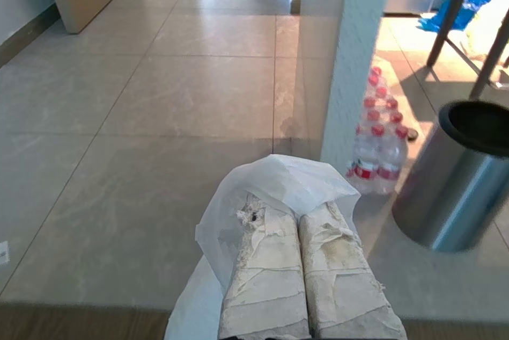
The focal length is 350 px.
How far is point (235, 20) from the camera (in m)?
1.984
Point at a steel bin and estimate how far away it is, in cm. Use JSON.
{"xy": [463, 177], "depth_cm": 74.5}
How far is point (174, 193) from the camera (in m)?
1.045
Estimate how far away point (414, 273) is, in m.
0.865
